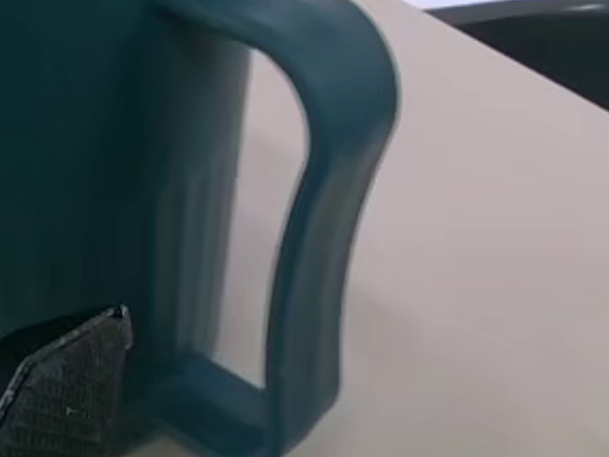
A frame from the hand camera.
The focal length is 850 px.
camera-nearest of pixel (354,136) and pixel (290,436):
pixel (354,136)
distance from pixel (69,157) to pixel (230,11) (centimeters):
2.7
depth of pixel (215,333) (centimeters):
16.1
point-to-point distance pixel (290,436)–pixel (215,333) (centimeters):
4.0
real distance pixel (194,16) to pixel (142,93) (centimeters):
1.2
